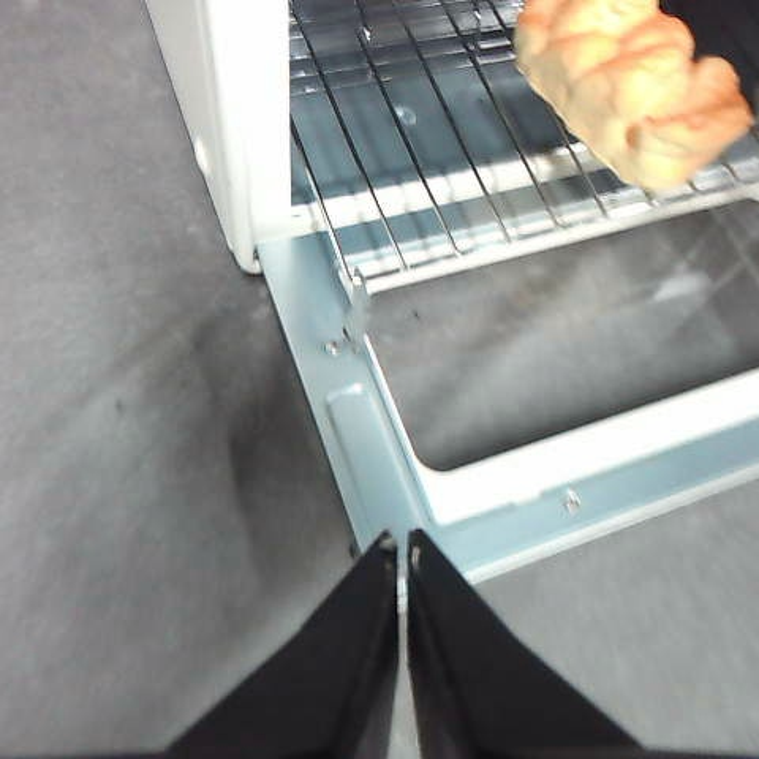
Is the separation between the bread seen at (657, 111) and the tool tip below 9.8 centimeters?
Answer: Nope.
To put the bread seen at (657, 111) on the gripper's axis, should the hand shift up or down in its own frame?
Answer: Up.
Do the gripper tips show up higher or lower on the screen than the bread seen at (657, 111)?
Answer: Lower.
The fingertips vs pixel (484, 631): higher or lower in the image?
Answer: Higher.
